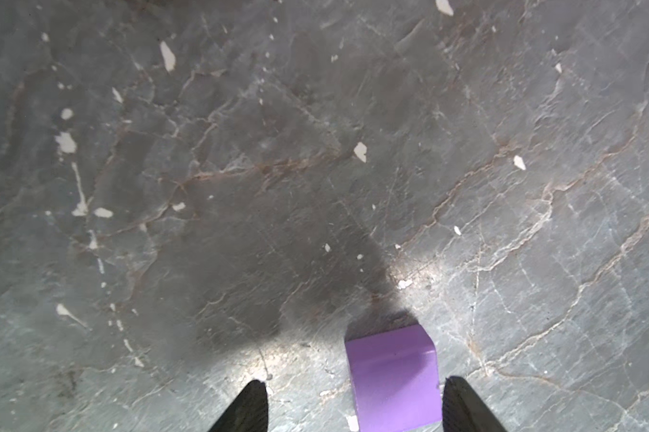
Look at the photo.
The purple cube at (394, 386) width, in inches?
approximately 1.2 inches
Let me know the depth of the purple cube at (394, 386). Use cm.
approximately 10.9 centimetres
